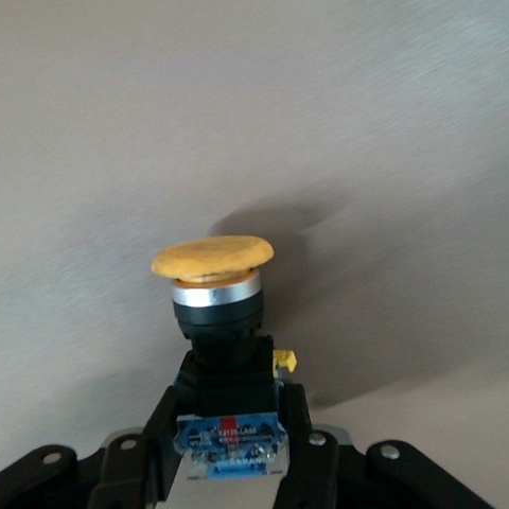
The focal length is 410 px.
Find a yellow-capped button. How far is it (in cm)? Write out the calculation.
Pixel: (213, 258)
Edge pixels: (153, 271), (272, 245)
Span in the image = √((272 - 153)² + (271 - 245)²) = 122 px
Real span ≈ 3.7 cm
Distance = focal length · real span / span in the image = 410 · 3.7 / 122 = 12.4 cm
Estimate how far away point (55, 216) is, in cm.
16.7
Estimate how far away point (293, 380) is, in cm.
16.7
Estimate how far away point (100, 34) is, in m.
0.147
